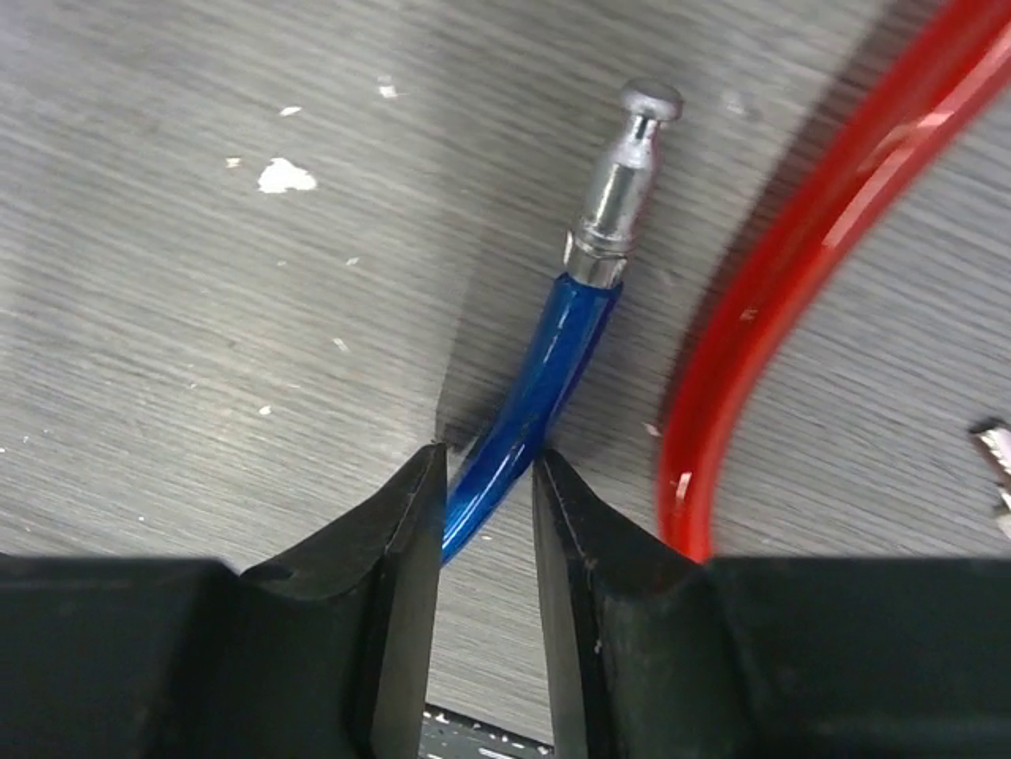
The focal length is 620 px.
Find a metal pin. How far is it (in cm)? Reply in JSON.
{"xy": [602, 237], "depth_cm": 10.7}
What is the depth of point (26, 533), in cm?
21.7
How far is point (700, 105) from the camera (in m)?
0.096
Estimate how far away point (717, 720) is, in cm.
3.6
